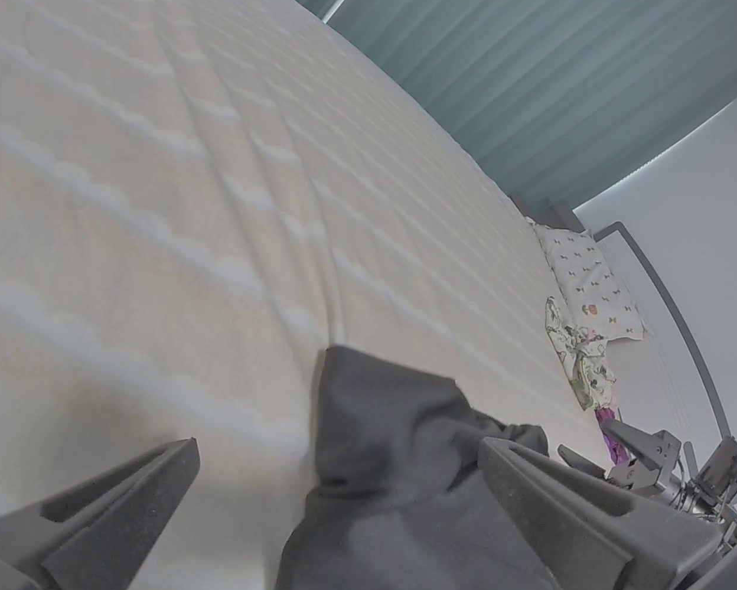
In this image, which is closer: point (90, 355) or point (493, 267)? point (90, 355)
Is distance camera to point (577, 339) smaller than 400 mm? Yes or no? no
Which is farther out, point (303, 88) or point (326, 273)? point (303, 88)
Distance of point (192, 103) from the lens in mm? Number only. 203
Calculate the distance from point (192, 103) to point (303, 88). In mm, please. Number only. 233
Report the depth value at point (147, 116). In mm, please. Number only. 165
